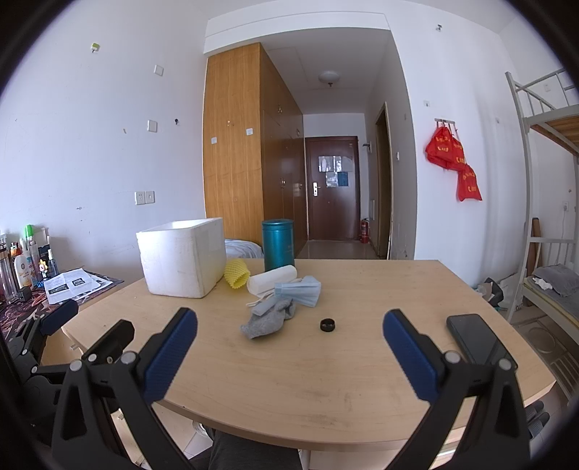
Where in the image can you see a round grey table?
round grey table not found
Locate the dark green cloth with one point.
not in frame
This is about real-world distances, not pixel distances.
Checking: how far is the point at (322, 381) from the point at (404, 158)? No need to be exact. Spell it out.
two thousand three millimetres
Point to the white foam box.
(183, 257)
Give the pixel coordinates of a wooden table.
(362, 289)
